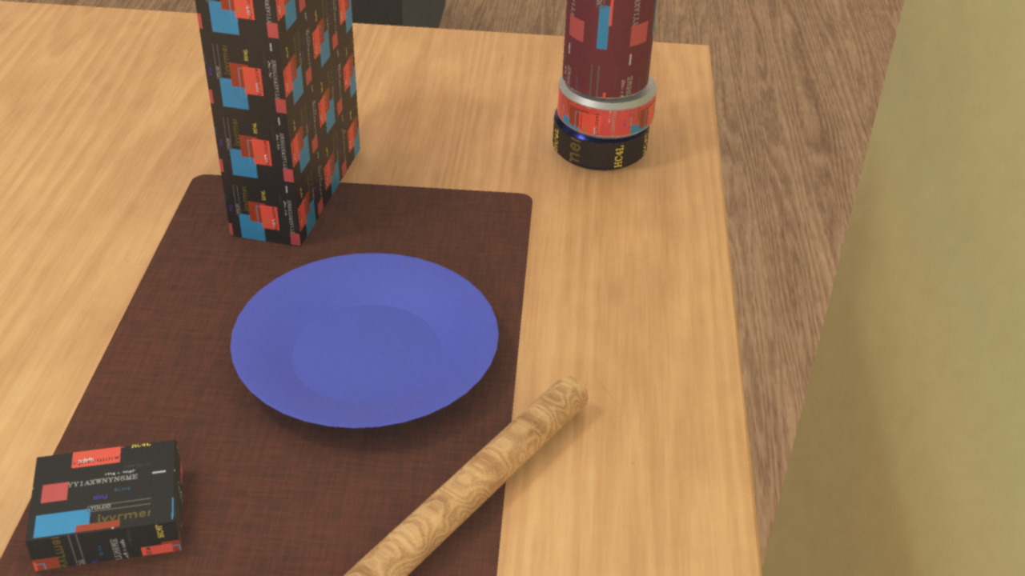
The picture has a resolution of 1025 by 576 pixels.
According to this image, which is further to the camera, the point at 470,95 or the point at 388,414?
the point at 470,95

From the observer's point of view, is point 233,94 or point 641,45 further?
point 641,45

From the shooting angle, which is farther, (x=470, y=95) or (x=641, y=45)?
(x=470, y=95)

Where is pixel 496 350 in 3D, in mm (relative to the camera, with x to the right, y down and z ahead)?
(-11, 43, 818)

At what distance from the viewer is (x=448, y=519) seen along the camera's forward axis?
2.304ft

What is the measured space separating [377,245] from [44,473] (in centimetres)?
32.6

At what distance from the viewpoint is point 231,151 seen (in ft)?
2.942

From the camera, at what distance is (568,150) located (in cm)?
103.7

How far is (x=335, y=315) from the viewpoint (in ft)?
2.856

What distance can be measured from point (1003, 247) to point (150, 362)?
0.621 meters

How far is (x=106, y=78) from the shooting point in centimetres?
114.5

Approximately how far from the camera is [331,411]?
0.781 metres

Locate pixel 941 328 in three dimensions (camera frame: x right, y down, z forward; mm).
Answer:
(363, 34, 1003)

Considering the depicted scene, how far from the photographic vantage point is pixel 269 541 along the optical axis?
0.712 m

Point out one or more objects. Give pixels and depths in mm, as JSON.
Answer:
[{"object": "plate", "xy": [364, 340], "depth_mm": 850}]

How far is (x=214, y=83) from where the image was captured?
0.862m

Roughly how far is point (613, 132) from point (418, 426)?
345 mm

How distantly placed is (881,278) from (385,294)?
0.571 meters
